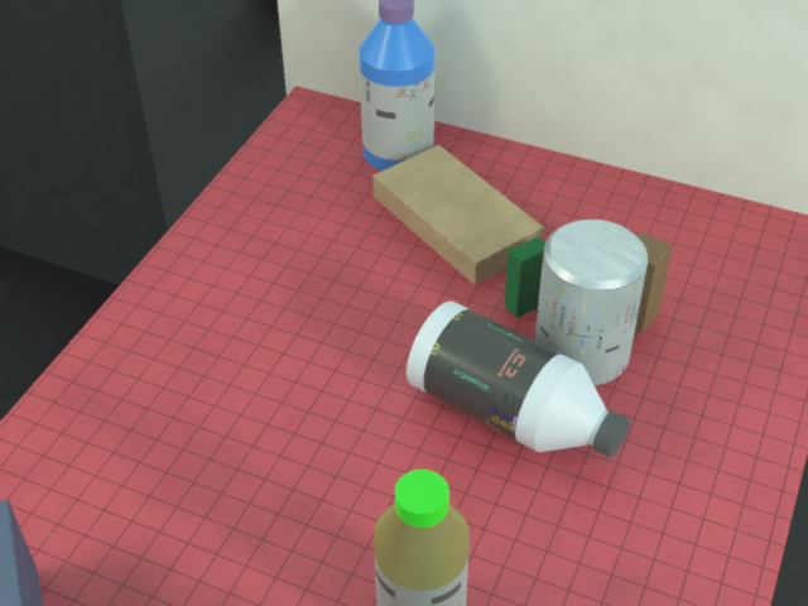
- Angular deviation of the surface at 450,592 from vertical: 0 degrees
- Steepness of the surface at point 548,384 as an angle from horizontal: 19 degrees
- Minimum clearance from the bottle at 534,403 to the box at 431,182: 2.8 inches
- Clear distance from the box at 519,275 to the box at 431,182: 1.3 inches
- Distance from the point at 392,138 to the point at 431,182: 2.3 inches
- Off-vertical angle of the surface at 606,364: 0 degrees
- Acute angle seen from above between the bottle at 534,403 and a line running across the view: 36 degrees
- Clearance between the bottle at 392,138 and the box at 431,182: 0.3 inches
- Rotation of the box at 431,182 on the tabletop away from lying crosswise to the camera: 53 degrees
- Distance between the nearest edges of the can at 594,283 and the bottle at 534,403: 0.5 inches
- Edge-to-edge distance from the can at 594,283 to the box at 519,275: 0.8 inches
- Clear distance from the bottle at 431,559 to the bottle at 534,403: 4.6 inches
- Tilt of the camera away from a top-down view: 45 degrees
